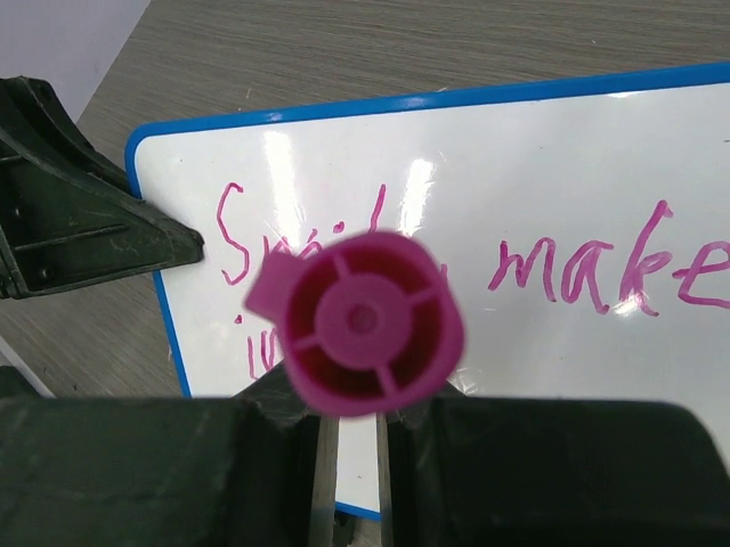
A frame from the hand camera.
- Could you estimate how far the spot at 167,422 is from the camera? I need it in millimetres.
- 33 mm
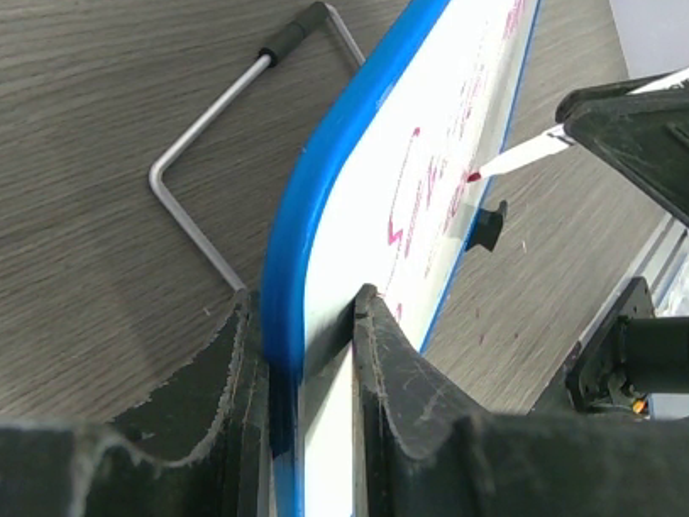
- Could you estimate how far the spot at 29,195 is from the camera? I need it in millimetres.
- 215 mm
